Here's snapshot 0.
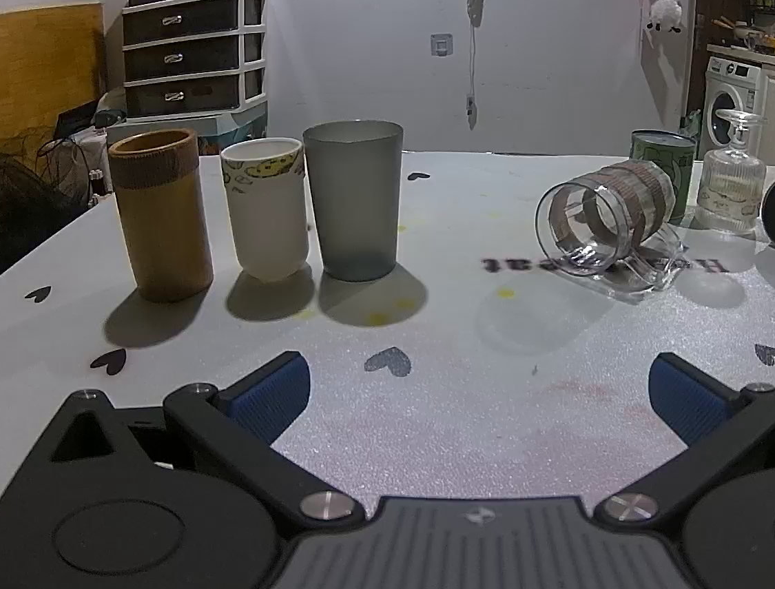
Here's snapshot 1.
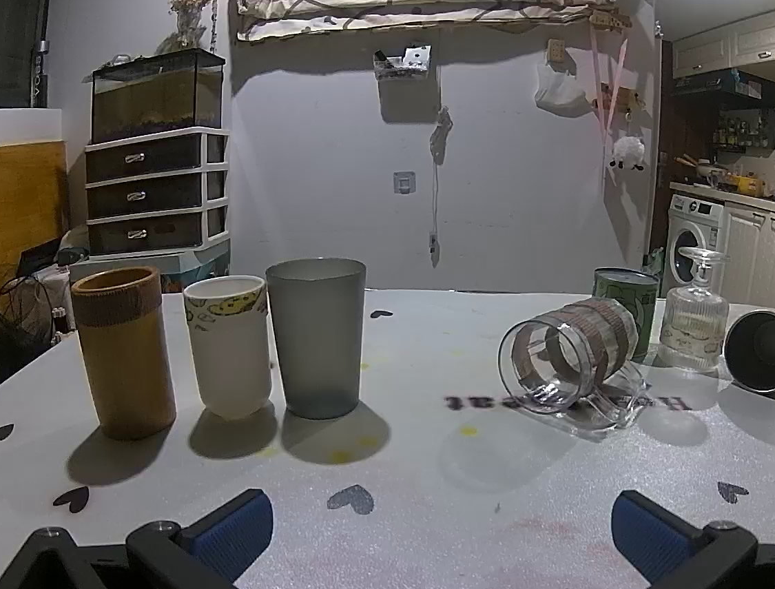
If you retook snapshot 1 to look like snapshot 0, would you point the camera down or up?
down
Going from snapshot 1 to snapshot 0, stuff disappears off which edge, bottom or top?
top
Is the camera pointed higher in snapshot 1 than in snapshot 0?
yes
